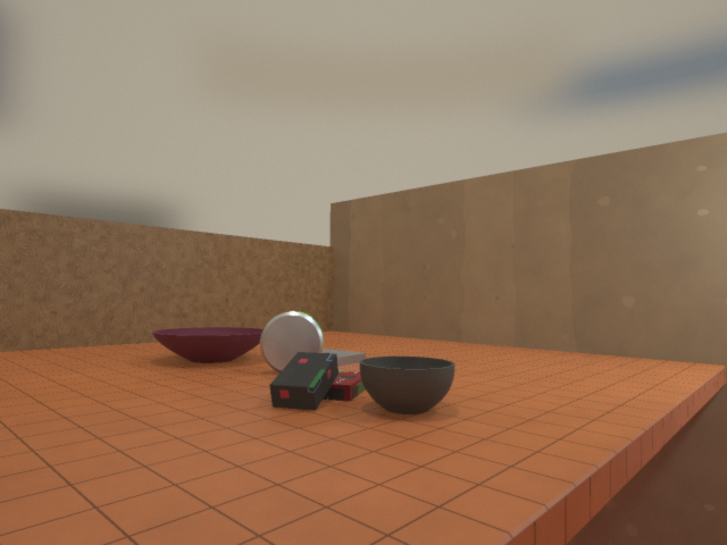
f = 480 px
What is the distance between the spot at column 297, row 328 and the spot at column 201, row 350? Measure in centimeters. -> ~16.6 cm
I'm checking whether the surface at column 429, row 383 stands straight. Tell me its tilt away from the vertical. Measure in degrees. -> ~11°
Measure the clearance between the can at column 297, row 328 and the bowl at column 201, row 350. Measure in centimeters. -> ~5.8 cm
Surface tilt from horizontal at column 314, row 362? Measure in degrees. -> ~19°
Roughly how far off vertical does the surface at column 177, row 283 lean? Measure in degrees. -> ~0°
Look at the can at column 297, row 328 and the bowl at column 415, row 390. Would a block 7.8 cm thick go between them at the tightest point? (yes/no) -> yes
